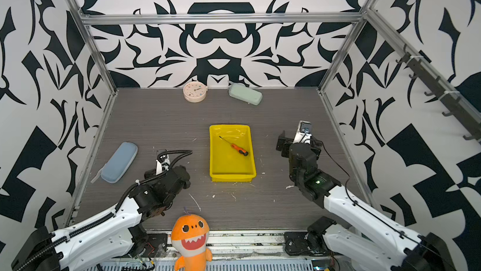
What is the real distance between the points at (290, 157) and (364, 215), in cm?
20.6
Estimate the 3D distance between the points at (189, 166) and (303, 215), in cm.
47.6
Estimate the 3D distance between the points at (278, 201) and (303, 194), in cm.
26.6
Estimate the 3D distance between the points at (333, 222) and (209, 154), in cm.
46.7
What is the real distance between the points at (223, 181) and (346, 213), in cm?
45.8
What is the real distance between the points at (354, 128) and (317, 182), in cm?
58.1
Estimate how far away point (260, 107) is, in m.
1.152
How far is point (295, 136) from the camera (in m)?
0.715
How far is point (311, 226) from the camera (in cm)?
68.9
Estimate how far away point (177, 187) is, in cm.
62.9
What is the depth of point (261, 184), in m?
0.898
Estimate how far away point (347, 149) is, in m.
1.049
